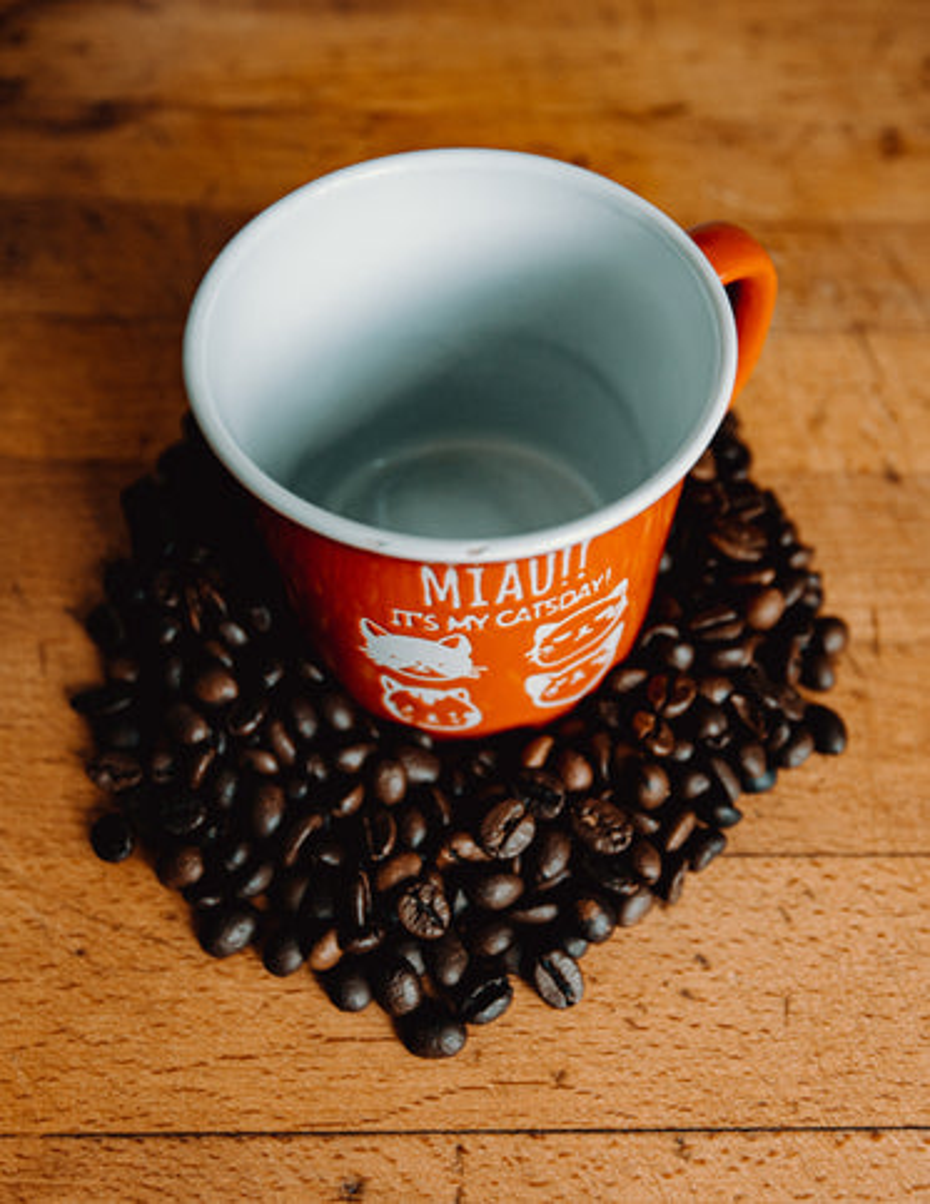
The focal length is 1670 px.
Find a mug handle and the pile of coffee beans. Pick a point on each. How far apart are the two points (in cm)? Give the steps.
Mug handle: at (741, 287), depth ~ 28.1 cm
Pile of coffee beans: at (417, 806), depth ~ 29.2 cm
Offset in the image plane ~ 10.4 cm
Depth offset = 29.2 - 28.1 = 1.1 cm
Distance = sqrt(offset in the image plane**2 + depth offset**2) = sqrt(10.4**2 + 1.1**2) = 10.5 cm
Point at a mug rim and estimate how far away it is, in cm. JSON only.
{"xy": [432, 542], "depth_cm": 24.5}
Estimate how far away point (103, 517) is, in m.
0.336
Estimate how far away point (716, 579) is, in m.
0.318
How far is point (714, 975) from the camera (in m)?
0.284
